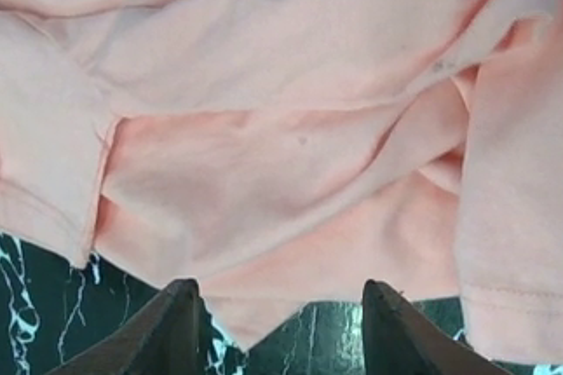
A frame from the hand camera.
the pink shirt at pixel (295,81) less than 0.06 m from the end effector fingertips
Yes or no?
No.
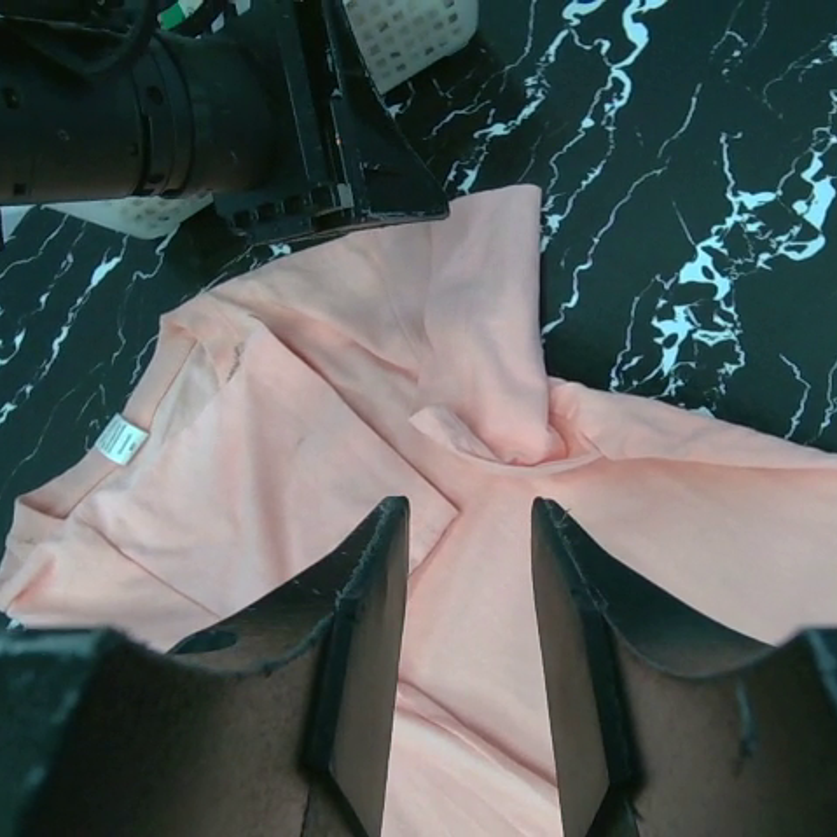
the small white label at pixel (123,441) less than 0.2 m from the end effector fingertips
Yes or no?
No.
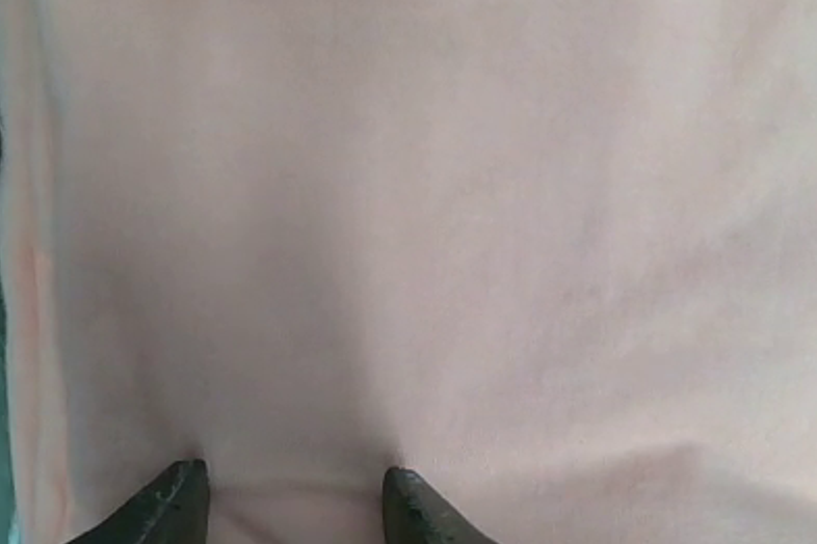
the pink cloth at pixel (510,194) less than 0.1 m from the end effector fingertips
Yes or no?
Yes.
